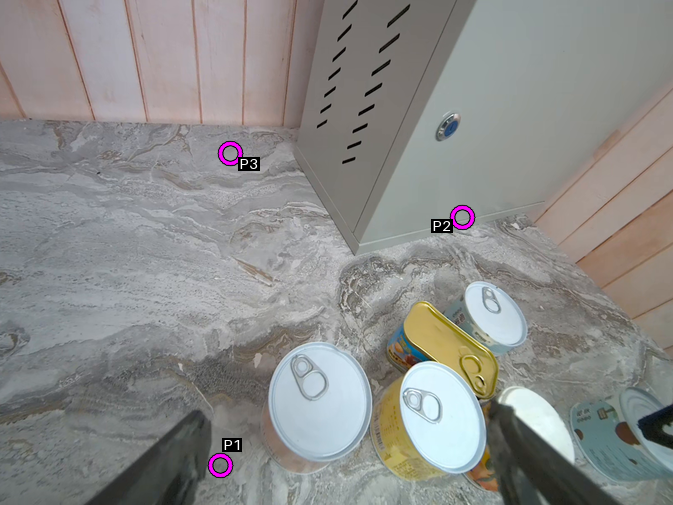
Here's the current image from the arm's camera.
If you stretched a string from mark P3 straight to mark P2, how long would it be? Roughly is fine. About 15 in, straight-line.
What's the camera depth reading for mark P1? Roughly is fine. Roughly 8 in.
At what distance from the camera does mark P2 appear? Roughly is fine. Mark P2 sits about 19 in away.
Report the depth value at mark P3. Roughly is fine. The camera is 17 in from mark P3.
